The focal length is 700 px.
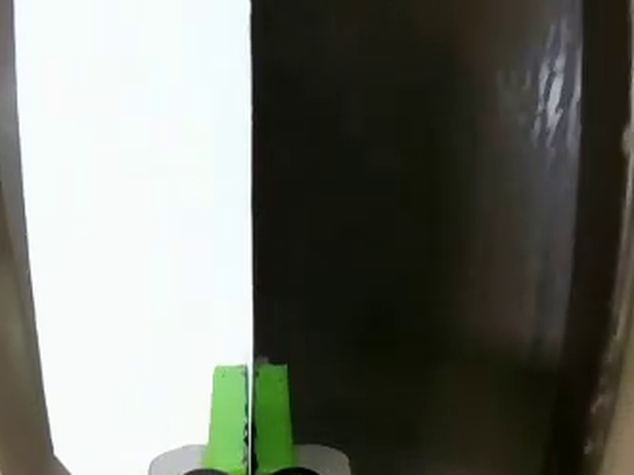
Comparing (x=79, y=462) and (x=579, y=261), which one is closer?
(x=579, y=261)

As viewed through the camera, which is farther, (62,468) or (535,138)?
(62,468)

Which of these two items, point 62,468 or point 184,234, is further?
point 62,468

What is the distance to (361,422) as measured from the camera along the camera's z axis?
18.6cm

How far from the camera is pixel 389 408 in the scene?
6.99 inches

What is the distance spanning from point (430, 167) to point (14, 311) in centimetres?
23.0

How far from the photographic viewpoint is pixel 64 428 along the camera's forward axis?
0.302 m

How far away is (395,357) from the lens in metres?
0.172

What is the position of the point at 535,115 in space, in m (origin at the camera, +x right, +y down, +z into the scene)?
(0.043, -0.023, 0.130)

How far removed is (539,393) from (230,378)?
67 millimetres

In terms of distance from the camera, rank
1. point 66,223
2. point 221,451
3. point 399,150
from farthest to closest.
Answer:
point 66,223, point 399,150, point 221,451

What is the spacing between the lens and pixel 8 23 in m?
0.251

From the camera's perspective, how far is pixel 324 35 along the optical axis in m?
0.160

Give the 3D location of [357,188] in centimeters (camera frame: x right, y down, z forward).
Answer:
(1.0, -1.2, 16.6)

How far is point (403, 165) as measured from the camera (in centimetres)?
15.6

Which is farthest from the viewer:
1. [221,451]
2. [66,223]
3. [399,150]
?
[66,223]

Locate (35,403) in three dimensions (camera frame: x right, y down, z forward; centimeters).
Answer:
(-13.4, 8.2, 31.1)

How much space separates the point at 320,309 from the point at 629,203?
0.293ft

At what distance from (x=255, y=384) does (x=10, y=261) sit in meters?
0.214

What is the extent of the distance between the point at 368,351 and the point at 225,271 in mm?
51

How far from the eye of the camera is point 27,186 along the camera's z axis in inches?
10.68

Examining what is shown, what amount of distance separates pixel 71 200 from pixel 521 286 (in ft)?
0.569

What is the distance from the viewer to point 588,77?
0.119 meters
